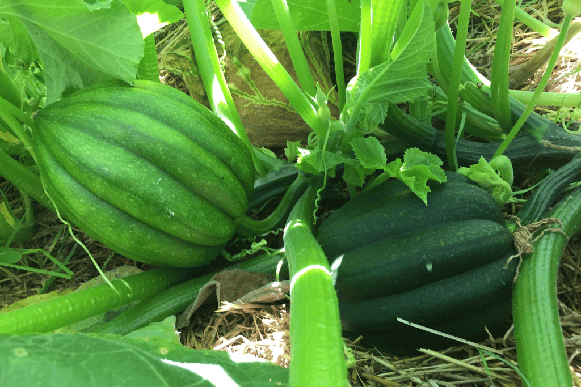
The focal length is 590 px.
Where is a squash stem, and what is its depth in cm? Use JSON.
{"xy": [276, 215], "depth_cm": 42.7}
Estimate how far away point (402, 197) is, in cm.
35.6
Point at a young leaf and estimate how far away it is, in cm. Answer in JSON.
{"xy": [417, 171], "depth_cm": 34.1}
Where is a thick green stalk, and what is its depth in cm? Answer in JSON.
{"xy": [176, 299], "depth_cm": 38.8}
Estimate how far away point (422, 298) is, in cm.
33.3
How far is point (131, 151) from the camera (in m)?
0.355
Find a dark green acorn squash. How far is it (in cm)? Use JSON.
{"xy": [145, 171], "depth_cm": 35.4}
